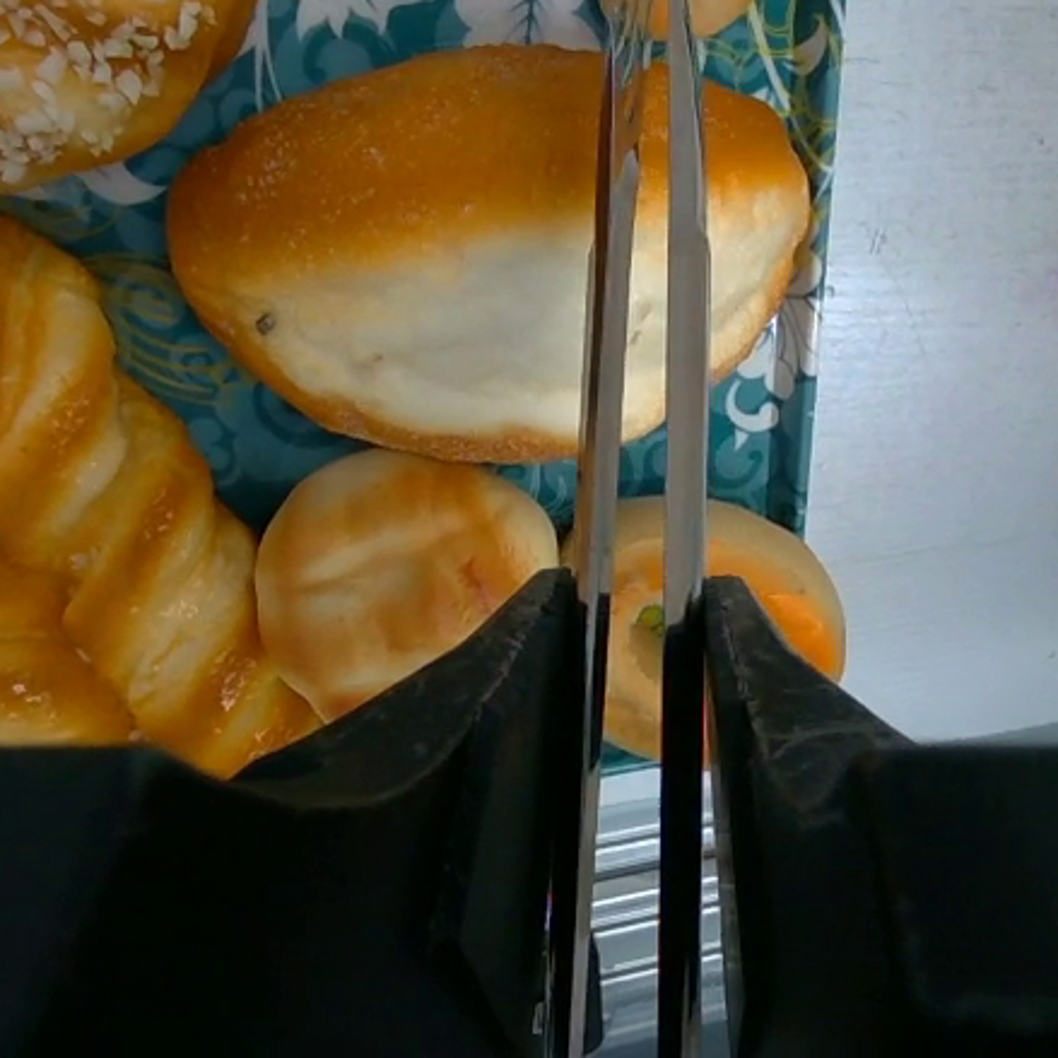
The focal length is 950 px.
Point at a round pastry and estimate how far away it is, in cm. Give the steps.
Location: (389, 553)
Edges: (263, 634), (510, 482)
Span in the image = √((510 − 263)² + (634 − 482)²) = 290 px
True span ≈ 7.0 cm
Distance from the camera = focal length × true span / span in the image = 950 × 7.0 / 290 = 22.9 cm
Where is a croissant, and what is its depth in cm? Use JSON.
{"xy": [90, 480], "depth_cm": 21.1}
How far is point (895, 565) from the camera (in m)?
0.336
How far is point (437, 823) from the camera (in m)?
0.066
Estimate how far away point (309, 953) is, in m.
0.052
